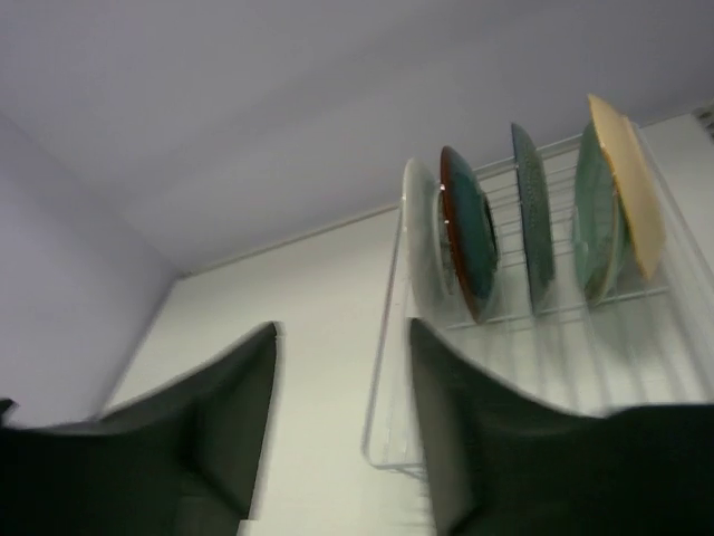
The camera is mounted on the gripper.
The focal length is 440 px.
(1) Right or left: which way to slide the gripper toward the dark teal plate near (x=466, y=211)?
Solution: right
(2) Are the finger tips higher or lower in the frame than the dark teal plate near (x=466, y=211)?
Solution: lower
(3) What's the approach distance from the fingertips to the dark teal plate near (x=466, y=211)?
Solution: roughly 23.6 cm
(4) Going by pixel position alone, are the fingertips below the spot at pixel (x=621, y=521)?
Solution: no
